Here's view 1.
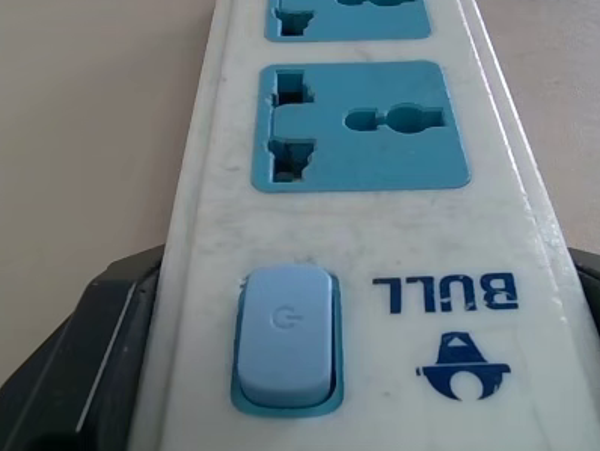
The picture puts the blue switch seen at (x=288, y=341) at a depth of 2.7 inches.
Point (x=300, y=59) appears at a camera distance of 4.3 inches.
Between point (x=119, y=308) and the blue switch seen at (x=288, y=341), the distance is 0.9 inches.
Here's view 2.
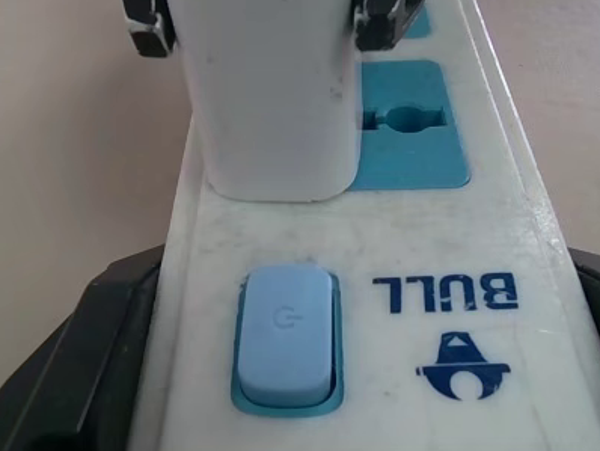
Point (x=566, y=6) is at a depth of 7.7 inches.
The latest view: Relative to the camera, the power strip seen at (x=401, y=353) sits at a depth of 2.8 inches.
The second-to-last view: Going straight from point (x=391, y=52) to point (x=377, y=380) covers 2.5 inches.
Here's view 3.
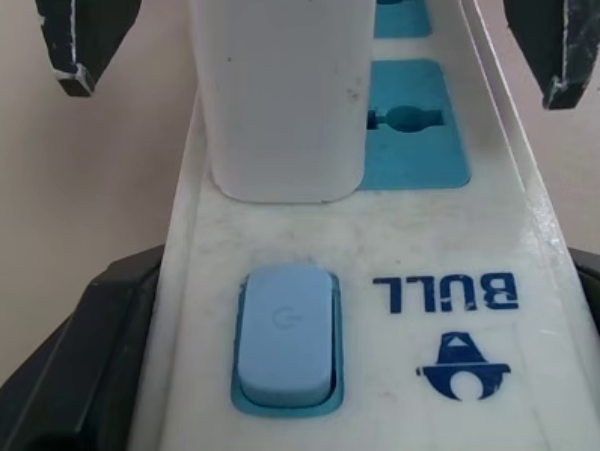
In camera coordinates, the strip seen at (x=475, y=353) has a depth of 2.8 inches.
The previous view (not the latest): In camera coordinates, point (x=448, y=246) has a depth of 3.2 inches.
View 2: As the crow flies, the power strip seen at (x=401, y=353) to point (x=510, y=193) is 1.3 inches.
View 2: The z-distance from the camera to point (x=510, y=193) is 3.5 inches.
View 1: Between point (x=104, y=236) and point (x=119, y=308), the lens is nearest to point (x=119, y=308).
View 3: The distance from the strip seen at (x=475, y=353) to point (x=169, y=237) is 1.8 inches.
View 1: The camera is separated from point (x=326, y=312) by 2.8 inches.
